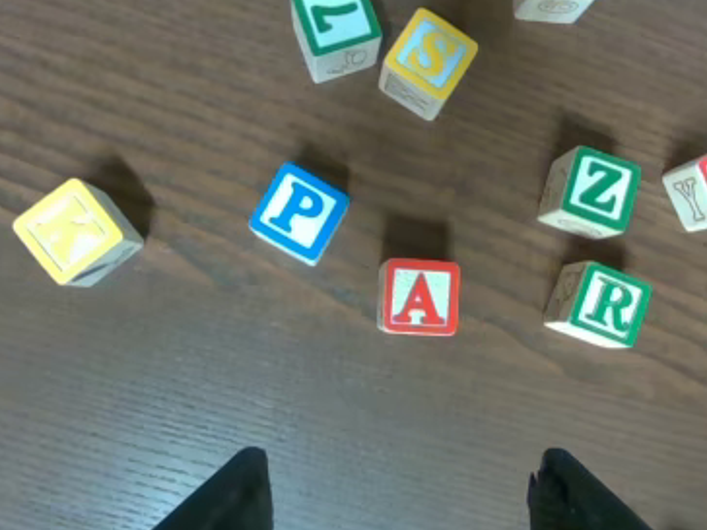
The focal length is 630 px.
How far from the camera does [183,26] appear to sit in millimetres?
283

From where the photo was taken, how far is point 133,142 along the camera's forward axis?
0.912ft

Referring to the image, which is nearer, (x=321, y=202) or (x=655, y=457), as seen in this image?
(x=321, y=202)

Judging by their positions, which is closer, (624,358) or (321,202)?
(321,202)

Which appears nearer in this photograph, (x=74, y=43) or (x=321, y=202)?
(x=321, y=202)

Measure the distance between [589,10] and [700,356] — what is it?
17.1 cm

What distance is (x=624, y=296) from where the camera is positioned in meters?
0.253

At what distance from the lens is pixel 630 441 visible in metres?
0.279

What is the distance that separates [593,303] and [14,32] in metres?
0.271

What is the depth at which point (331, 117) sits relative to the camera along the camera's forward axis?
283 millimetres

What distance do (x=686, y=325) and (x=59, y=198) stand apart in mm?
274

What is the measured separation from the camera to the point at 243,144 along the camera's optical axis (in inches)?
11.03

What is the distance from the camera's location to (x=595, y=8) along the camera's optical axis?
0.292m

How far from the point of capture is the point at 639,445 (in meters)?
0.279

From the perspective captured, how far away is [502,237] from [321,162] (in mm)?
88

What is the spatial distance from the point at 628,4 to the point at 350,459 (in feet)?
0.816

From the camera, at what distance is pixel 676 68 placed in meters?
0.292

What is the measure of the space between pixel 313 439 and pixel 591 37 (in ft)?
0.738

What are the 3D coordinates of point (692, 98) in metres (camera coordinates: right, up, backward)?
(0.163, 0.080, -0.291)

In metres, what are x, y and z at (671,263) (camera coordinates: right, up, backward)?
(0.149, 0.001, -0.286)

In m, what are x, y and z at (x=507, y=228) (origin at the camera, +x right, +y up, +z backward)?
(0.071, 0.017, -0.283)
